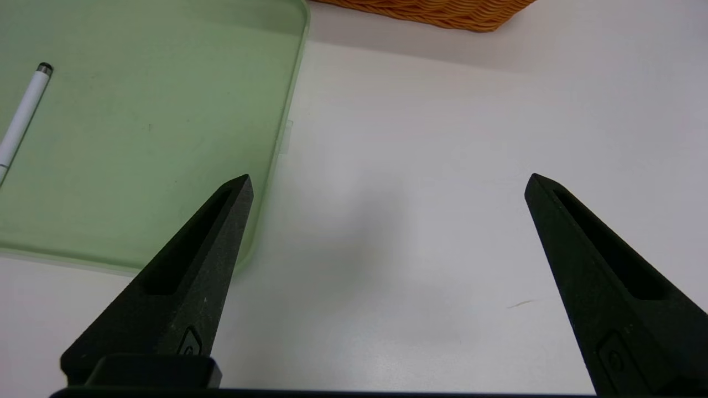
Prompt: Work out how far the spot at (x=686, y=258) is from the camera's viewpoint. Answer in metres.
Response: 0.284 metres.

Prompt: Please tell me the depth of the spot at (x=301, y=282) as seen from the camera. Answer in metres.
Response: 0.259 metres.

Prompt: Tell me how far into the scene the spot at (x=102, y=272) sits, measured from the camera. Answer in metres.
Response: 0.251 metres.

